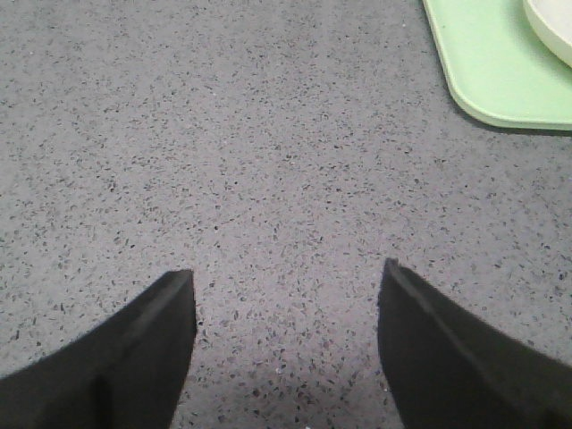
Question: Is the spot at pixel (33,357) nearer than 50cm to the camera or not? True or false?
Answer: true

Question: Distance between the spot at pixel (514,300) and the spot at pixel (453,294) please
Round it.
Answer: 3cm

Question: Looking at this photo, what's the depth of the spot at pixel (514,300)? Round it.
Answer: 22cm

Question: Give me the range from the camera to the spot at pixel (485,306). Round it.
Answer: 22cm

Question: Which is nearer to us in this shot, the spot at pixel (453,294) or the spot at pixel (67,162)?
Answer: the spot at pixel (453,294)

